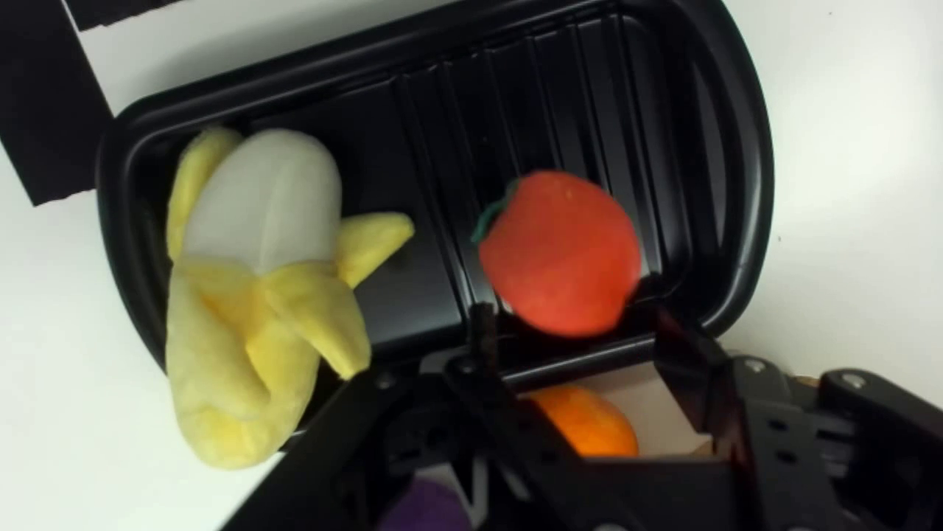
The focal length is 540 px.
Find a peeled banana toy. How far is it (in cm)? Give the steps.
Location: (273, 260)
Edges: (207, 463), (315, 139)
Size in pixels = √((315 - 207)² + (463 - 139)²) = 342 px
True size ≈ 12.4 cm
Distance from the camera = focal length · true size / size in pixels = 540 · 12.4 / 342 = 19.6 cm
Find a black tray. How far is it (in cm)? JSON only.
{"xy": [486, 91], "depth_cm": 21.8}
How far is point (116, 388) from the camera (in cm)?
26.1
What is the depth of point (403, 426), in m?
0.113
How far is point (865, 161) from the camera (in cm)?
23.2
